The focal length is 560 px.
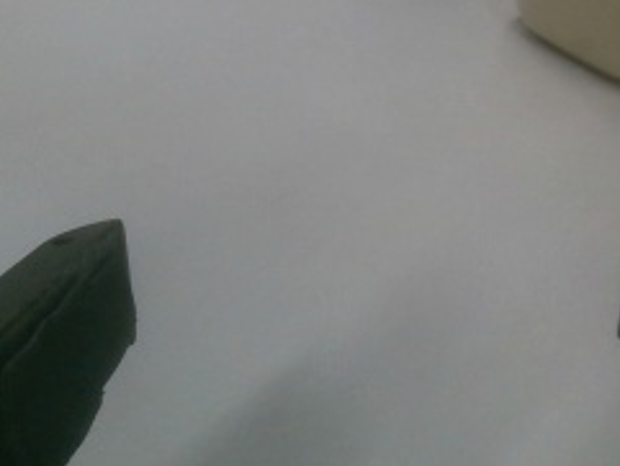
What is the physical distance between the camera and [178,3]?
258 millimetres

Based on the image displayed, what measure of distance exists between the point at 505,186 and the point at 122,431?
0.146m

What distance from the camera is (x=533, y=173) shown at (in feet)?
0.670

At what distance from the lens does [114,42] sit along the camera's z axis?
0.236m

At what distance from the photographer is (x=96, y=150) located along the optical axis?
0.196 metres

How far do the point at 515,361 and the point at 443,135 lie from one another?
0.093 meters

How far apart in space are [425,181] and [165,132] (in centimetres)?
9.6

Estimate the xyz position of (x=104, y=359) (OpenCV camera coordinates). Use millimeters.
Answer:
(-29, 18, 79)

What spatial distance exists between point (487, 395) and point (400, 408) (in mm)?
24

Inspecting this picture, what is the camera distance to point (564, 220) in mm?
191

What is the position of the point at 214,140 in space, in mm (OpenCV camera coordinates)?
(-35, -34, 204)

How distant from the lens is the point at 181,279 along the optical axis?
0.167 meters

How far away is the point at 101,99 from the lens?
0.699 ft

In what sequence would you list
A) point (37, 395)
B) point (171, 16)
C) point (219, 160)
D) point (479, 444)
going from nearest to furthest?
point (37, 395) < point (479, 444) < point (219, 160) < point (171, 16)

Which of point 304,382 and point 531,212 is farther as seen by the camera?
point 531,212

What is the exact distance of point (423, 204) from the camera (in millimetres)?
191

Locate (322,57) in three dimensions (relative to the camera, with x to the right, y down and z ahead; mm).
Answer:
(6, -76, 239)

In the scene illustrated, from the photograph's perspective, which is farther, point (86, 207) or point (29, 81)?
point (29, 81)

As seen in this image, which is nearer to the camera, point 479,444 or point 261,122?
point 479,444

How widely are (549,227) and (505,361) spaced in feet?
0.184

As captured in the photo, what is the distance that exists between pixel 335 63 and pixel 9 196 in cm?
13.7

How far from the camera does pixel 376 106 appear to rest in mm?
221

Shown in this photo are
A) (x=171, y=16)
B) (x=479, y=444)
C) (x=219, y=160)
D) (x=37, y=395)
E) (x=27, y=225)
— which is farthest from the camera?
(x=171, y=16)
